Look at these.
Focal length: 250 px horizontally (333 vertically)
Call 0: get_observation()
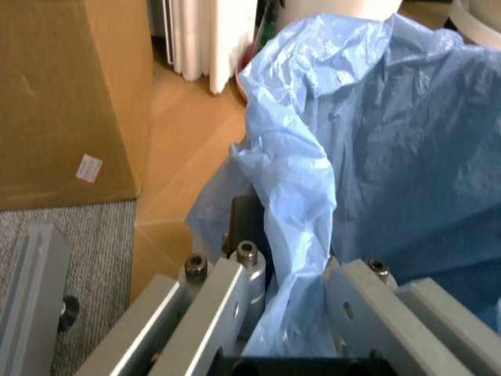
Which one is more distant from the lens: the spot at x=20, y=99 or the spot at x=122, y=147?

the spot at x=122, y=147

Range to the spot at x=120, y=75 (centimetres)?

37.7 cm

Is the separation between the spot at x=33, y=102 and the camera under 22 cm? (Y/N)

N

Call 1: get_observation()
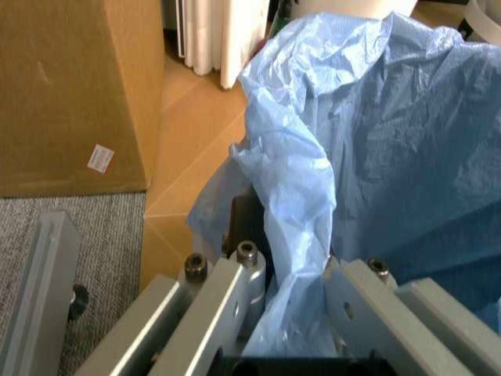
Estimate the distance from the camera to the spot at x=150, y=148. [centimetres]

47.5 cm

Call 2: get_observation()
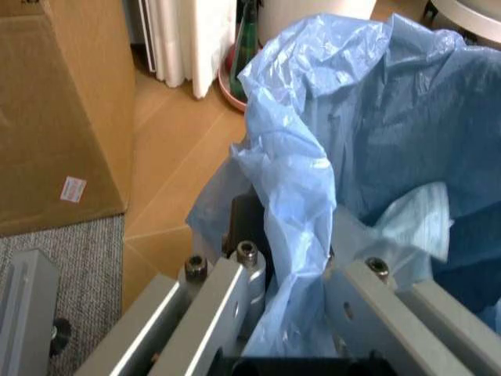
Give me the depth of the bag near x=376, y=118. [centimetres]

16.8 cm

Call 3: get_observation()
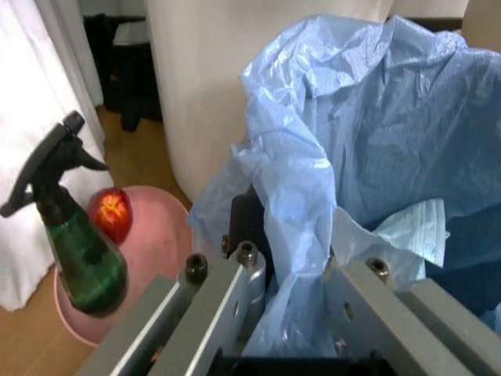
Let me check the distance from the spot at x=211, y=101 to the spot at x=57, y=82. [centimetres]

19.2 cm

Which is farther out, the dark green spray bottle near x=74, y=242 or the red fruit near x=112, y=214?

the red fruit

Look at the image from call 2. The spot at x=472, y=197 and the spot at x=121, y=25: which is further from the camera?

the spot at x=121, y=25

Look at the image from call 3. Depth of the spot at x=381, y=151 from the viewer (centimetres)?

18.7 cm

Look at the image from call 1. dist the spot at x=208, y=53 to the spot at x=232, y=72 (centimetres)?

7.2 cm

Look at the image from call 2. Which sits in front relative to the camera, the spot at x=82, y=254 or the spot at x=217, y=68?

the spot at x=82, y=254

